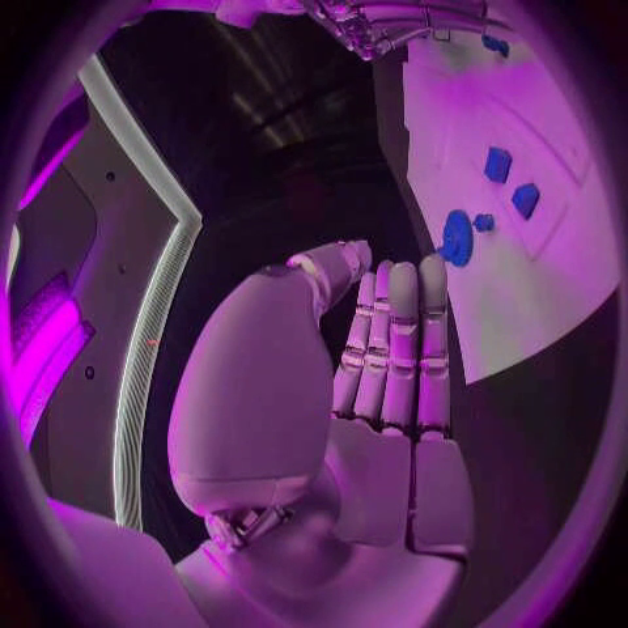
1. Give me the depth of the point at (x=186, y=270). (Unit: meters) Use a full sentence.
Looking through the camera, the point at (x=186, y=270) is about 1.403 m away.
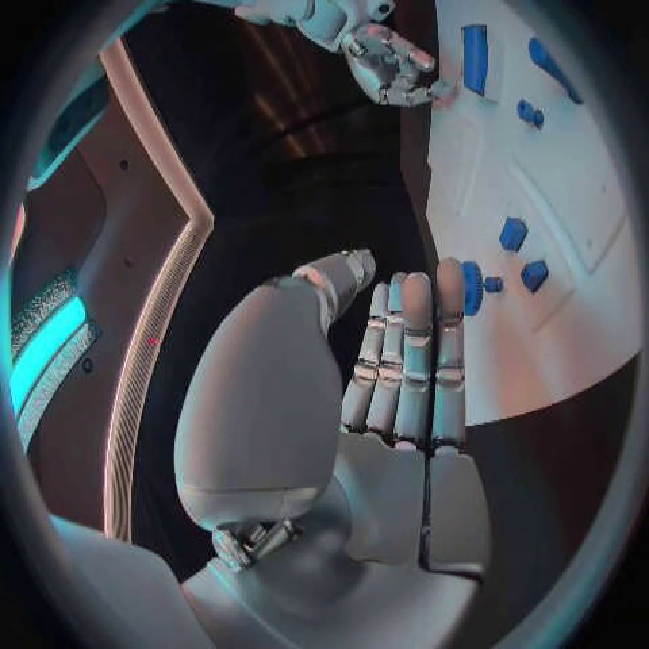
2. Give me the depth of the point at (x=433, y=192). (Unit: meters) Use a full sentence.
Looking through the camera, the point at (x=433, y=192) is about 0.278 m away.
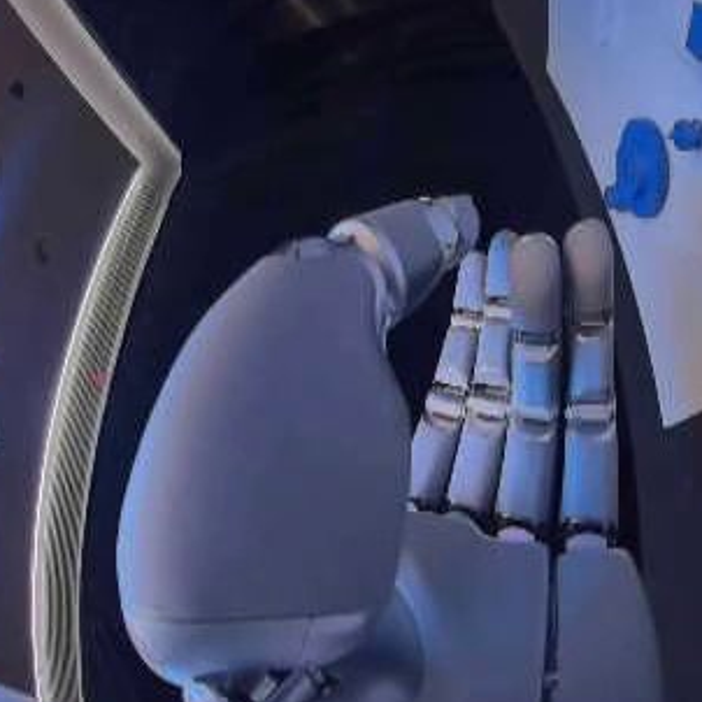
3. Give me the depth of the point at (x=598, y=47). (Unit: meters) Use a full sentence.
Looking through the camera, the point at (x=598, y=47) is about 0.156 m away.
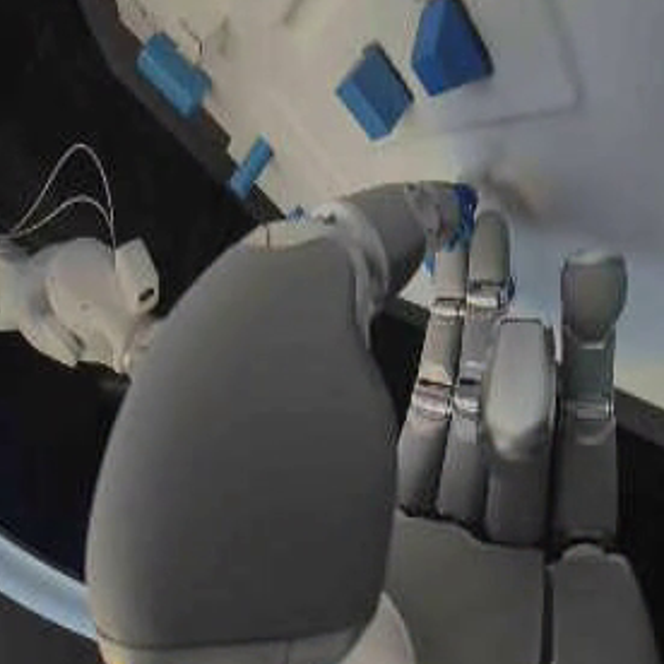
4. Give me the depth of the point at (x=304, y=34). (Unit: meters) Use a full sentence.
Looking through the camera, the point at (x=304, y=34) is about 0.121 m away.
